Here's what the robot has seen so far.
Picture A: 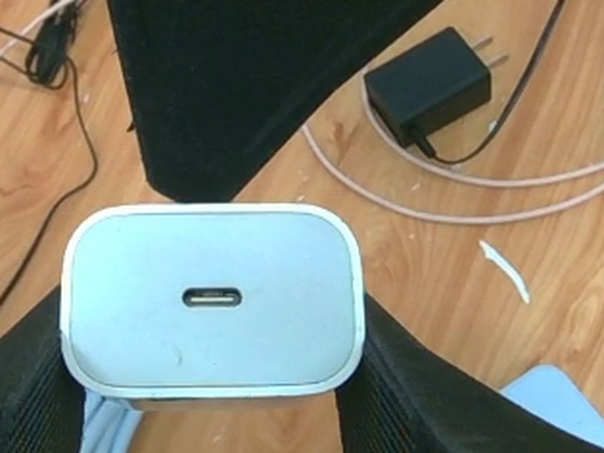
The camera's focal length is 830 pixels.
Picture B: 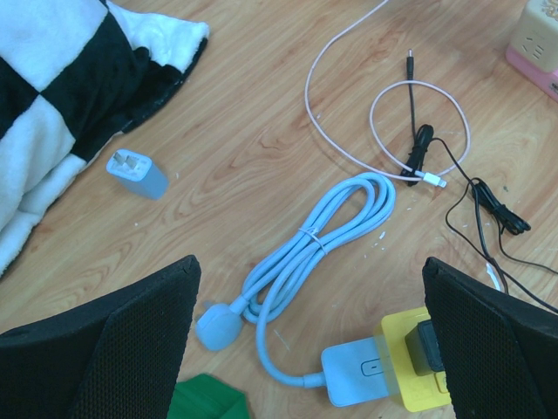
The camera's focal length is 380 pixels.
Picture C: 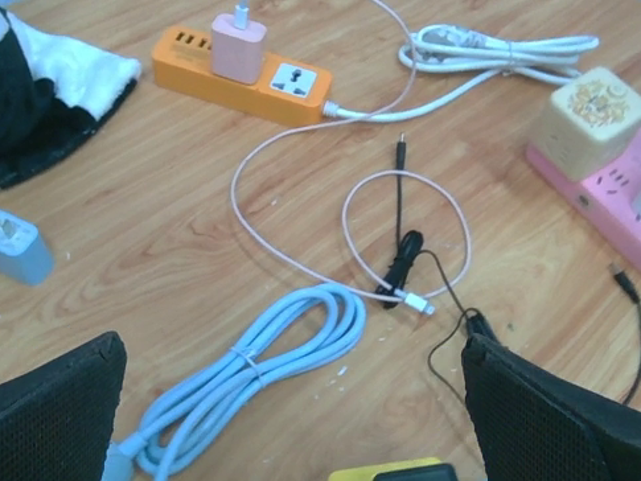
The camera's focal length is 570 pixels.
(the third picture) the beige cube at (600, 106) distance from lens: 17.2 inches
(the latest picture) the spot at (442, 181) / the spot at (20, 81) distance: 13.8 inches
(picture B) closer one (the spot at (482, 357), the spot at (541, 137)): the spot at (482, 357)
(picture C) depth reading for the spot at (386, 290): 16.5 inches
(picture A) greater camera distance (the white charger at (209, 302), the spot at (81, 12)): the spot at (81, 12)
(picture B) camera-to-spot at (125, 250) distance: 14.8 inches
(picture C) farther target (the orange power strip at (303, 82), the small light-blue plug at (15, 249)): the orange power strip
